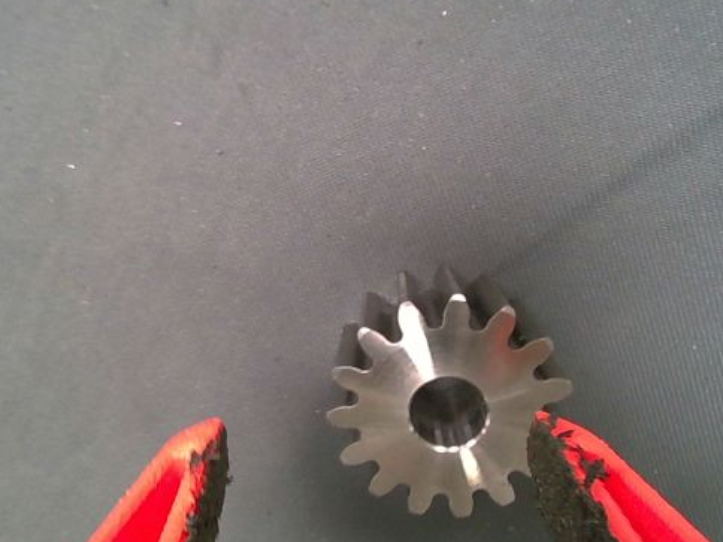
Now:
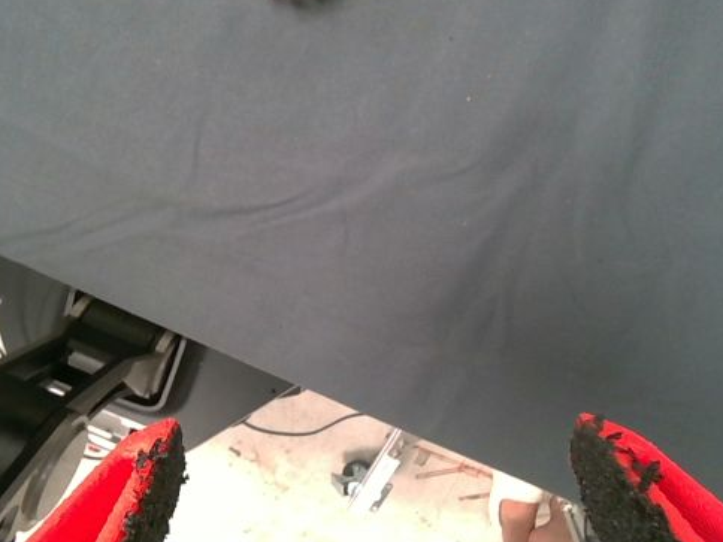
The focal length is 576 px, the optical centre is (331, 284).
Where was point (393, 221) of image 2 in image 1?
out of view
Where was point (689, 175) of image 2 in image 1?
out of view
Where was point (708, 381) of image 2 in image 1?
out of view
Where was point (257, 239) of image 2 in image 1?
out of view
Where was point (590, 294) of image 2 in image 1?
out of view
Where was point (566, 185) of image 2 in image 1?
out of view
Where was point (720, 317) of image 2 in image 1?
out of view
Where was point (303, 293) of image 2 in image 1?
out of view
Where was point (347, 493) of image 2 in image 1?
out of view
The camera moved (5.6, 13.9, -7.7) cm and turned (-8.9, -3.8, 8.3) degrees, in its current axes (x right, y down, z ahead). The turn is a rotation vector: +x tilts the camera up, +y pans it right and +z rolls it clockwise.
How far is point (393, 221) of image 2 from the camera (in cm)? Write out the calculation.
Same point in image 1: out of view, so can't triangulate
Estimated depth ≈ 26.7 cm
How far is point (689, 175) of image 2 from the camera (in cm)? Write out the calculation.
Same point in image 1: out of view, so can't triangulate
Estimated depth ≈ 24.2 cm
